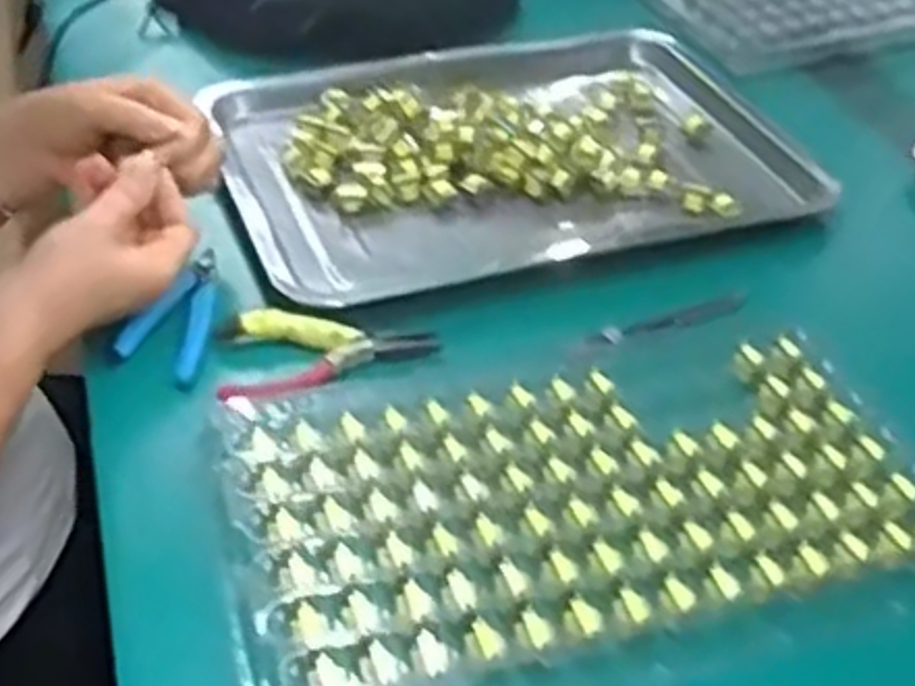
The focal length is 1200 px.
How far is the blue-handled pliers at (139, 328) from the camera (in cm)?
68.4
